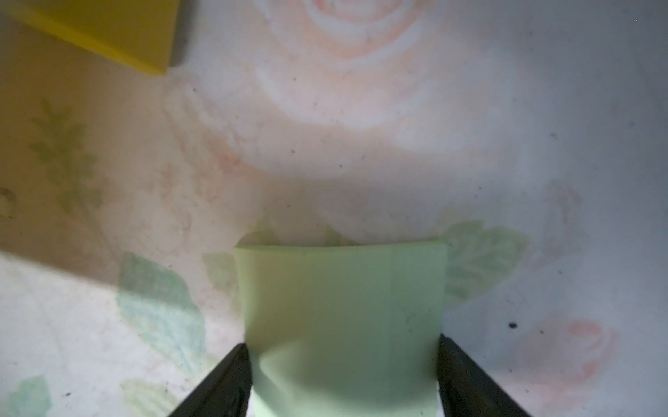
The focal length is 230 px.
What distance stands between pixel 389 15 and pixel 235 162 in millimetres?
66

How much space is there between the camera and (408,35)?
73 mm

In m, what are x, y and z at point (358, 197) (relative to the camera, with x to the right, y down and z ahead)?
(0.007, -0.006, 0.084)

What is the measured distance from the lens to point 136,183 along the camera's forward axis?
0.084 meters

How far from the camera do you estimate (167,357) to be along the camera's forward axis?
0.098 m

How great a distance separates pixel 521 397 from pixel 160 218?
0.530ft

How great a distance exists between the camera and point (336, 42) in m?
0.074

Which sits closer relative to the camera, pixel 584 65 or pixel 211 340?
pixel 584 65

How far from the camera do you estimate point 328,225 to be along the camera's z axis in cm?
8.6

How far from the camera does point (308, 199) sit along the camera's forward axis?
0.084m

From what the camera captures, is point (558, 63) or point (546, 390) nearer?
point (558, 63)

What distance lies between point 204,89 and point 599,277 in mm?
156

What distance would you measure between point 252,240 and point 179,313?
1.69 inches

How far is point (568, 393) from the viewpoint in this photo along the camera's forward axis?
0.099 metres

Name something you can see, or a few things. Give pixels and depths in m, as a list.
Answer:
- pale green sticky note [342,307]: 0.080 m

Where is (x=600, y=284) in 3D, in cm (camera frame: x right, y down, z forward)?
(10.0, 2.4, 8.9)

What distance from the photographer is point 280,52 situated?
0.075 m
